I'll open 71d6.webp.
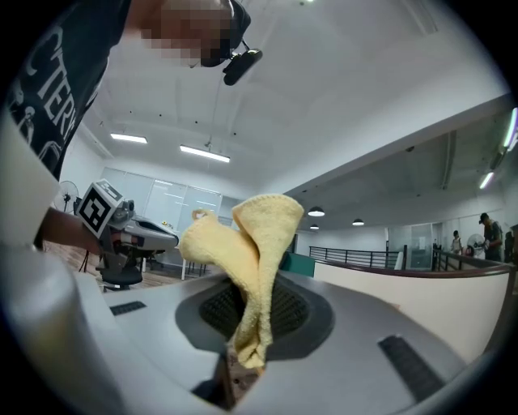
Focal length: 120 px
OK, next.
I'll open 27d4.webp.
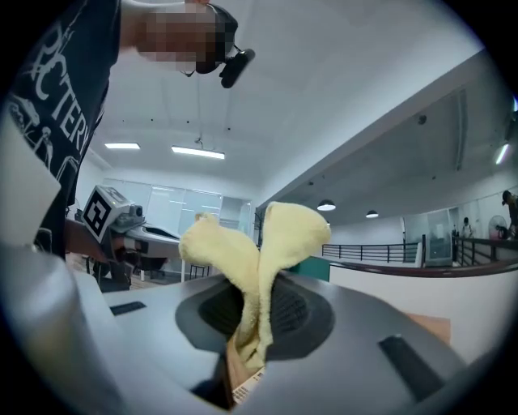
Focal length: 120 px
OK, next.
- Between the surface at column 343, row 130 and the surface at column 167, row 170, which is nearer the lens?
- the surface at column 343, row 130
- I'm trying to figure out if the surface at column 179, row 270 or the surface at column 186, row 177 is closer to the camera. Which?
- the surface at column 179, row 270
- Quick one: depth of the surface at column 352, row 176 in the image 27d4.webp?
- 11.2 ft
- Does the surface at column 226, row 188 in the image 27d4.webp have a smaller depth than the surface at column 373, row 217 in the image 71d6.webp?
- yes
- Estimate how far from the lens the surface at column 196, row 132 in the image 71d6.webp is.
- 9.2 ft
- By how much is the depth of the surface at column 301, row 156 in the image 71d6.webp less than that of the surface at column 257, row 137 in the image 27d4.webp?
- 2.7 ft
